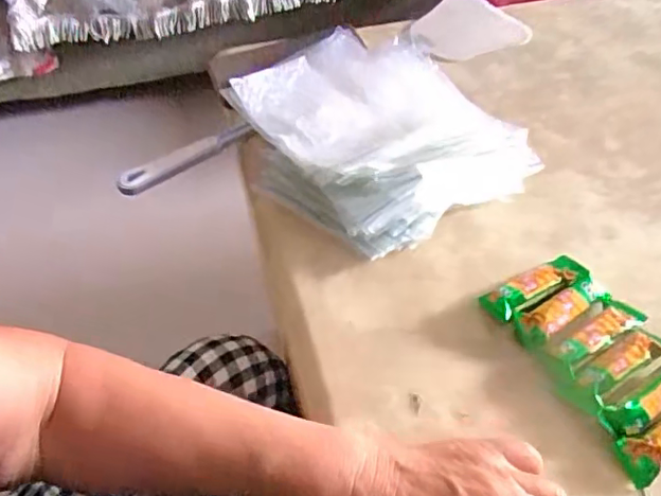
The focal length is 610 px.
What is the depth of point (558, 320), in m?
0.449
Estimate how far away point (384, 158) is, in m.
0.519
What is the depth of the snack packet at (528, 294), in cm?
47.7
